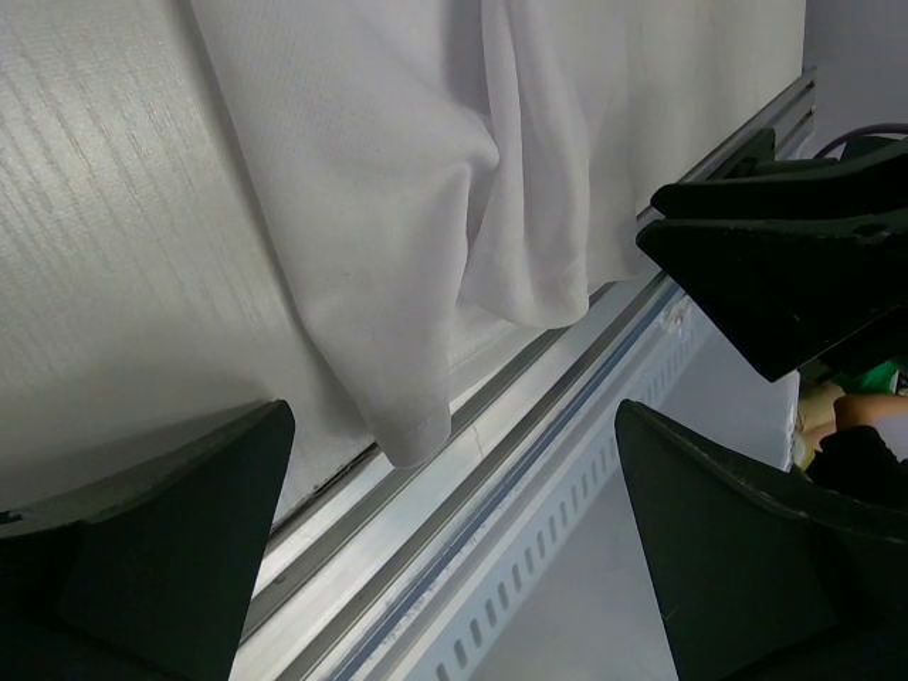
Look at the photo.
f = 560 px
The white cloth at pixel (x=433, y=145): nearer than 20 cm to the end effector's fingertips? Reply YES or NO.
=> YES
